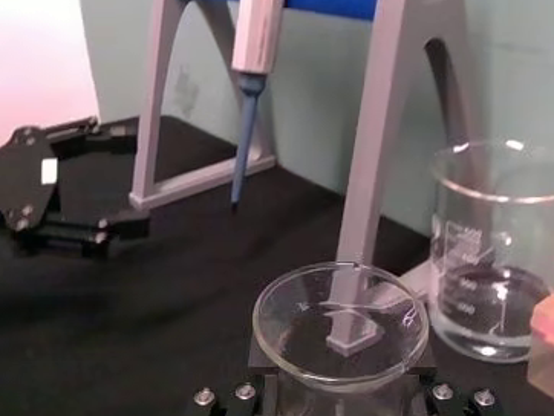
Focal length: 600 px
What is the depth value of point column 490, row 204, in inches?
It's roughly 13.1 inches from the lens.
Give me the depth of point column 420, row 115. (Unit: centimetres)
Close to 48.9 centimetres.
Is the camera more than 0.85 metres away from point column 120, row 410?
No.
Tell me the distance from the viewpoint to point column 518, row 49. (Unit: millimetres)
Maybe 397 millimetres.
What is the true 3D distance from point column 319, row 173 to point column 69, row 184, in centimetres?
27.1 centimetres
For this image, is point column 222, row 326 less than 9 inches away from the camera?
No.
